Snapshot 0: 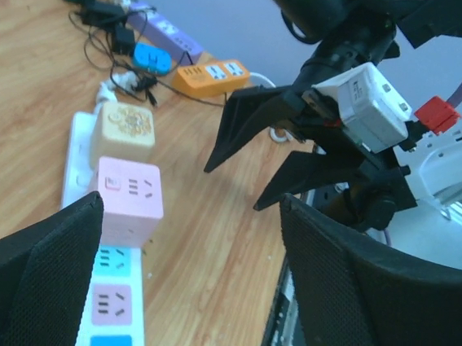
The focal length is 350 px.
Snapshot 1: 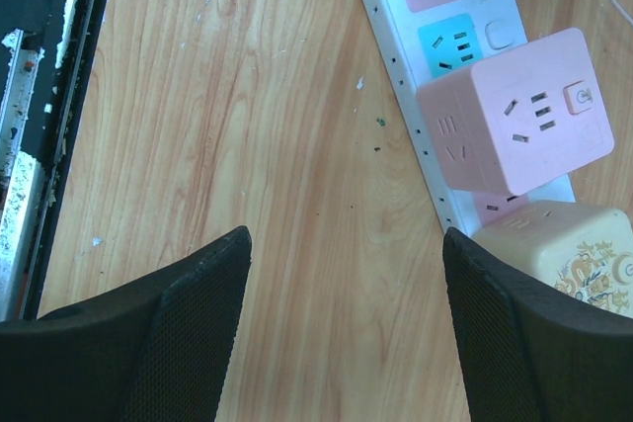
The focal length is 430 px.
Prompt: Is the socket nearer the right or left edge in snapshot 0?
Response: Left.

